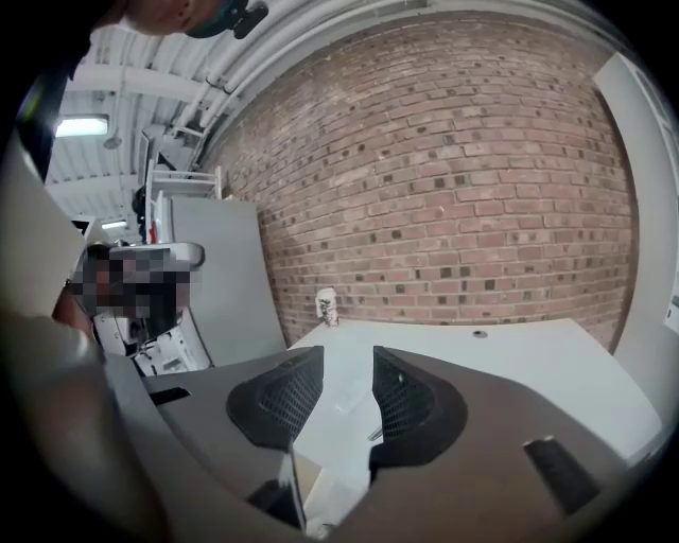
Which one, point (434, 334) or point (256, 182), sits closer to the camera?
point (434, 334)

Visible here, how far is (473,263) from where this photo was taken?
0.512 meters

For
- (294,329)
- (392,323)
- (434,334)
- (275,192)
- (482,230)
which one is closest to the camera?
(482,230)

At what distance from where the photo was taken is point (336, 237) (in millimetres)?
745

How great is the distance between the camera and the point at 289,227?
86.7cm

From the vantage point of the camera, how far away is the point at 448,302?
0.581 meters

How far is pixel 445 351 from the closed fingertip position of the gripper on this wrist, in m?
0.530

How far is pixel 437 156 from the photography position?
1.585 ft

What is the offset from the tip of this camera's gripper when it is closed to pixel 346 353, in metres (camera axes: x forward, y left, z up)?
(0.441, -0.002, -0.253)

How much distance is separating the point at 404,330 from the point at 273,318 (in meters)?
0.784

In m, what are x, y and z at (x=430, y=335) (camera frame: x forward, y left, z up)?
(0.557, -0.319, -0.254)

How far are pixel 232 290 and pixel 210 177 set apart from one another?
1.052 m

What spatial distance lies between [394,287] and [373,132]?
2.247ft

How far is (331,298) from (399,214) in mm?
460

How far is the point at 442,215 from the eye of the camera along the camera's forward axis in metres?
0.529

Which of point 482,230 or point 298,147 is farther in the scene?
point 298,147

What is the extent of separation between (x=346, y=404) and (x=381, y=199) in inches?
27.73

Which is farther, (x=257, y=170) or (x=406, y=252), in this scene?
(x=257, y=170)

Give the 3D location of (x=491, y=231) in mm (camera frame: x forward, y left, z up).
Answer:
(458, -523, 140)

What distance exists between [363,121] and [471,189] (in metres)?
0.539

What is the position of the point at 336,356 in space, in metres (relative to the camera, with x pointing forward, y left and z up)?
(0.536, 0.039, -0.313)

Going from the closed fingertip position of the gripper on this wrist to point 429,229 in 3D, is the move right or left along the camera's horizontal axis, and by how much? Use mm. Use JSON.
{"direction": "right", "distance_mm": 316}

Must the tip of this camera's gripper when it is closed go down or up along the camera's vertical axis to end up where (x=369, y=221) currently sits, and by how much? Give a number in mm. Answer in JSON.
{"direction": "up", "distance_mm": 261}

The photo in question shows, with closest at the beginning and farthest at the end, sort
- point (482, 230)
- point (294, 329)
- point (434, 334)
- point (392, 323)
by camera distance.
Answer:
point (482, 230) < point (434, 334) < point (392, 323) < point (294, 329)

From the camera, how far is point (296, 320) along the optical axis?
1008 mm

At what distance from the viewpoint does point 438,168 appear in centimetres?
49.3

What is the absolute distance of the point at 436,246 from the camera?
1.848 feet
